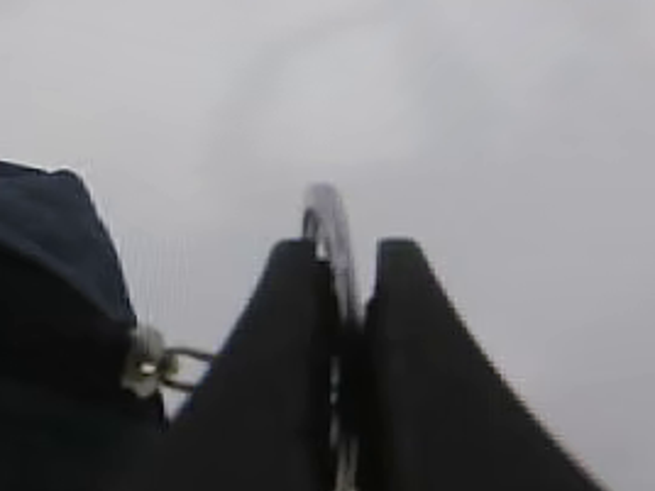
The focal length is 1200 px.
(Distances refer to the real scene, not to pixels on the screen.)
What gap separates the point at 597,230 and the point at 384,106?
0.303 feet

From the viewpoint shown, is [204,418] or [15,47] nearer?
[204,418]

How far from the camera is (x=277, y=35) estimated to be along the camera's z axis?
0.441m

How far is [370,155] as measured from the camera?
38.4 centimetres

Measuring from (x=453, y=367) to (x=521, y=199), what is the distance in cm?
26.2

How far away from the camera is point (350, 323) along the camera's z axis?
11.2cm

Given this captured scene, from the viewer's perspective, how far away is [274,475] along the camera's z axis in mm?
82

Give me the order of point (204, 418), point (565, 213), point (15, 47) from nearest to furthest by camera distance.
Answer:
point (204, 418) < point (565, 213) < point (15, 47)

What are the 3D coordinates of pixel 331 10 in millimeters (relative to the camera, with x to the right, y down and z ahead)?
(1, -87, 441)

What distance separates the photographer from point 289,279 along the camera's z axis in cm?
11.2

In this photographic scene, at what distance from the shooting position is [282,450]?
0.281 feet

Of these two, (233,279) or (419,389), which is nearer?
(419,389)

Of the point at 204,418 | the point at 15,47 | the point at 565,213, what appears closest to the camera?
the point at 204,418

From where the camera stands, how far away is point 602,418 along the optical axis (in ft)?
0.983

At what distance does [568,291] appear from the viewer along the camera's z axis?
327 mm

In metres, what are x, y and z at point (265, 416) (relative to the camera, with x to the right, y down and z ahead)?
(-0.004, 0.012, 0.090)

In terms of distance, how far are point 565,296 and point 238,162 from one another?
0.127 metres

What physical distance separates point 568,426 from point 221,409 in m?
0.223

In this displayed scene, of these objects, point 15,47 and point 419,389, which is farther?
point 15,47

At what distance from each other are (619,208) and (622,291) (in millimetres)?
29

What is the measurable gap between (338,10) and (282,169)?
0.081 metres

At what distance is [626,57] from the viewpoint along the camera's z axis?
14.84 inches

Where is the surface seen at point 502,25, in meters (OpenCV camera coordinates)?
(0.060, -0.075, 0.405)
